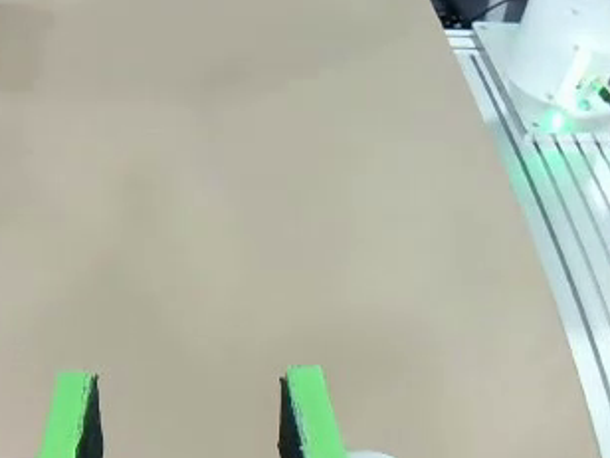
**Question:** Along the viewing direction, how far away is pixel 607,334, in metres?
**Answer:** Depth: 0.674 m.

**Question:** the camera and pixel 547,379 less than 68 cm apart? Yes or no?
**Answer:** yes

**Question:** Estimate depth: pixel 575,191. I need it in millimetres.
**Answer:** Looks like 800 mm.

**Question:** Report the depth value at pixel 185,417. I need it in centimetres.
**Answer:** I'd say 43.5 cm.

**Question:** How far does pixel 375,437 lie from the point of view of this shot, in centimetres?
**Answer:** It's 43.6 cm away.

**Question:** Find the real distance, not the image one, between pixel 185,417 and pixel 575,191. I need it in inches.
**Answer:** About 21.9 in apart.

